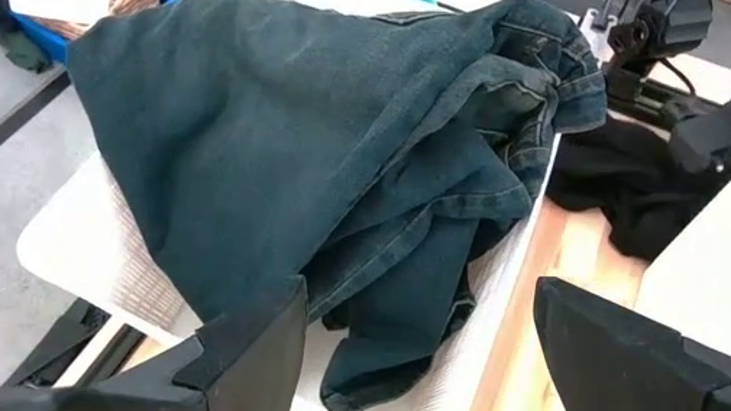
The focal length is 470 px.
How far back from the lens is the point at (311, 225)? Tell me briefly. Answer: Depth: 29.5 cm.
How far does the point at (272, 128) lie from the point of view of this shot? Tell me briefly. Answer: 32.0 cm or so.
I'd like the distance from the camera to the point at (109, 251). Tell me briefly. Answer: Maybe 36.6 cm.
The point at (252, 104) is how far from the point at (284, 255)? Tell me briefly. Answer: Roughly 10.6 cm in a straight line.
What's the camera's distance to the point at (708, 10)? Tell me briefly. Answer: About 54.8 cm from the camera.
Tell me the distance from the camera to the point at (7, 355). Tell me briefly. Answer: Looks like 126.3 cm.
